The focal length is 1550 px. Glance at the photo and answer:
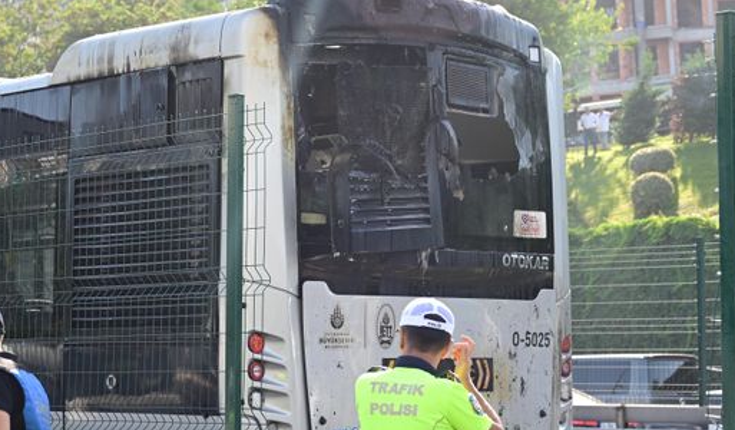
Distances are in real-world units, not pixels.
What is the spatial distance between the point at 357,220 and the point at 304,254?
467 mm

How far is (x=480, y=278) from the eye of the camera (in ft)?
33.9

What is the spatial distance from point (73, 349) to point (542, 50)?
12.8 ft

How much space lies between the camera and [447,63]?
33.2ft

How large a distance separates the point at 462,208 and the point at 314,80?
1.38m

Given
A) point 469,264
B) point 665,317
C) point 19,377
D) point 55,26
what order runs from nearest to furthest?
point 19,377
point 469,264
point 665,317
point 55,26

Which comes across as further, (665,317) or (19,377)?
(665,317)

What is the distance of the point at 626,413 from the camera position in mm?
14661

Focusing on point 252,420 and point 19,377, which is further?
point 252,420

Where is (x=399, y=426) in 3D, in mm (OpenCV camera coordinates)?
(115, 773, 5672)

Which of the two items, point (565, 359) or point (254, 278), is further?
point (565, 359)

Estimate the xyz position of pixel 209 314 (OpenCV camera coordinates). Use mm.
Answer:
(-933, 589, 9174)

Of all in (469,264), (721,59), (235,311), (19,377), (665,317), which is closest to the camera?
(19,377)

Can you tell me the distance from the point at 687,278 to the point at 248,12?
789cm

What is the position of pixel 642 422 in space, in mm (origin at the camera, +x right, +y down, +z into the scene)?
(2597, 1955, 14630)

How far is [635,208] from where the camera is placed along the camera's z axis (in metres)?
43.2

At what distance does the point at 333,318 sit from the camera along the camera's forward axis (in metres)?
9.40

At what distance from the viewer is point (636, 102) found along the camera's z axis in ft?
185

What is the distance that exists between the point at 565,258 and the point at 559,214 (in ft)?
1.06

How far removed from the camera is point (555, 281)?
11.0 metres

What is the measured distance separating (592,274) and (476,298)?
7.63 m

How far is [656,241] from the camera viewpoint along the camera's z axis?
29.1m

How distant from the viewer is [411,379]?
18.6 feet
